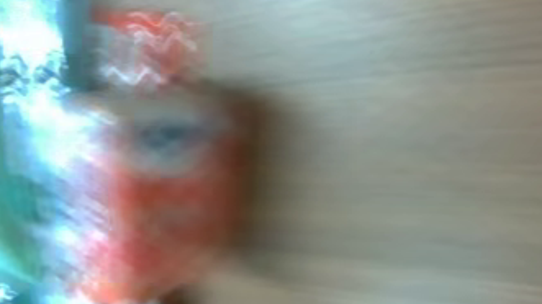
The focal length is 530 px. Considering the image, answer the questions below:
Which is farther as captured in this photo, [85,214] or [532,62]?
[85,214]

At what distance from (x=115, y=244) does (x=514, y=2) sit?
14.3 centimetres

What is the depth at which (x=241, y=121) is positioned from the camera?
0.201 m

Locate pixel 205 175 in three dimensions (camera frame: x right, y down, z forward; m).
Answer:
(-0.024, 0.009, 0.210)

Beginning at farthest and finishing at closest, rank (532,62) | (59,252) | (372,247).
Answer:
(59,252), (372,247), (532,62)

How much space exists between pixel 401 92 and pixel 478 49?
27mm

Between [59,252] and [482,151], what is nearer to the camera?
[482,151]

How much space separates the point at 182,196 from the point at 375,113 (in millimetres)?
81

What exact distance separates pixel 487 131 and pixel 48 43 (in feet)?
0.623

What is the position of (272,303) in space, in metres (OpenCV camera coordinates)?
(0.001, 0.061, 0.216)

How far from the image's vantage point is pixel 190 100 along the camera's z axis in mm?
198

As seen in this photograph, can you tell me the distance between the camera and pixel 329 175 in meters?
0.181

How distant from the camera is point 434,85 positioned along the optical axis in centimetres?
14.9

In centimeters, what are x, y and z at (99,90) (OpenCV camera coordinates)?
(-7.4, -2.7, 25.2)

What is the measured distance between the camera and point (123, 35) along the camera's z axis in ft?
0.761

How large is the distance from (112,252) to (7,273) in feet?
0.480

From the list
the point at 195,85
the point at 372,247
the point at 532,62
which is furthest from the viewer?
the point at 195,85

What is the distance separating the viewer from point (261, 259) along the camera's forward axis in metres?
0.213

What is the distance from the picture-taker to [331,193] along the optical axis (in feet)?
0.599

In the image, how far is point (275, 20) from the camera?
180 millimetres

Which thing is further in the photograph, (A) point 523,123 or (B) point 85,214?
(B) point 85,214

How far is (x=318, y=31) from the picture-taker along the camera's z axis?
170 millimetres
